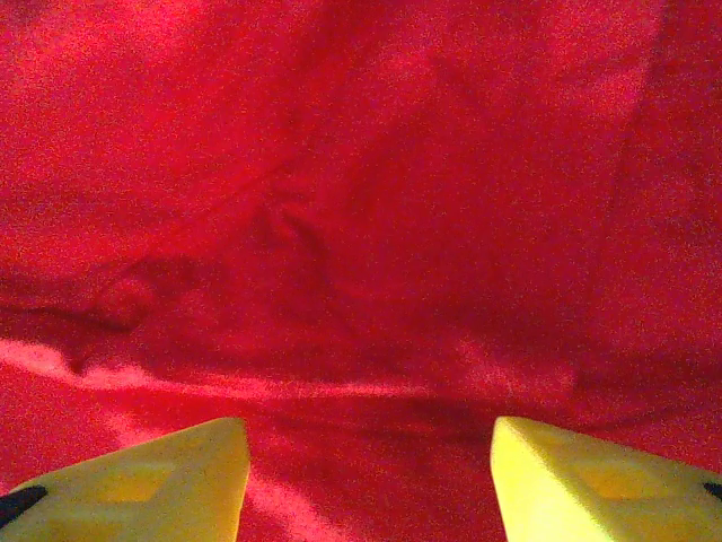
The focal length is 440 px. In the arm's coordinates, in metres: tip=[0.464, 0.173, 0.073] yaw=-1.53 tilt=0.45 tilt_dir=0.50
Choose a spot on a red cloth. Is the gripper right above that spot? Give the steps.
Red cloth: at (367, 230)
Where the gripper would land: (400, 375)
Offset right in the image ≈ -0.011 m
Offset up in the image ≈ 0.045 m
Image right, in the arm's axes = (cos(yaw), sin(yaw)) = (cos(-1.53), sin(-1.53)) = (0.041, -0.999)
Image up, in the arm's axes = (-sin(yaw), cos(yaw)) = (0.999, 0.041)
Move = offset right × image right + offset up × image up = -0.011 × (0.041, -0.999) + 0.045 × (0.999, 0.041) = (0.045, 0.013) m
Goal = tip + move = (0.464, 0.173) + (0.045, 0.013) = (0.509, 0.186) m
Length of the move = √(0.045² + 0.013²) = 0.047 m
Lined up (within 0.02 m)? 0.047 ≥ 0.02, so no
